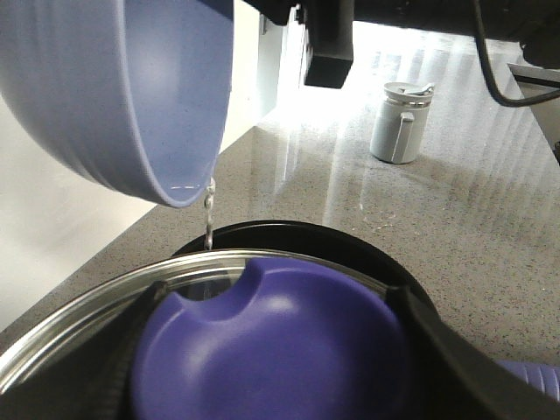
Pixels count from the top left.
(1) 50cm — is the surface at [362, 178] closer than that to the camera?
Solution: No
